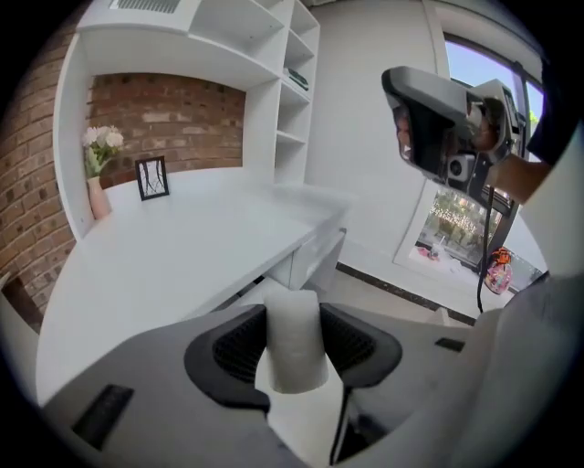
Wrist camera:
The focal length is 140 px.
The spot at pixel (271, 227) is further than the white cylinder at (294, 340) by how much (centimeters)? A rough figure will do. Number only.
16
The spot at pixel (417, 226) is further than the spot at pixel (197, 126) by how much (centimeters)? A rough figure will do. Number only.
13
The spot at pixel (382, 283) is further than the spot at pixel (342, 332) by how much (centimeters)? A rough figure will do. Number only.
75
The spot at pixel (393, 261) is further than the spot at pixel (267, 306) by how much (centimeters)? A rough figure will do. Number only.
67
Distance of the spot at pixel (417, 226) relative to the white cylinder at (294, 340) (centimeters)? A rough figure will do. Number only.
89
